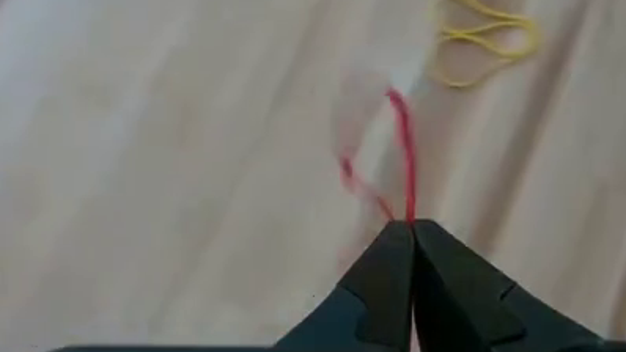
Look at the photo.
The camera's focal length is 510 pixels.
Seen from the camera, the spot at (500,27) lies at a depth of 315 millimetres.
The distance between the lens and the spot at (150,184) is 288 millimetres.
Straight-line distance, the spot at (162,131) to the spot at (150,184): 30 millimetres.
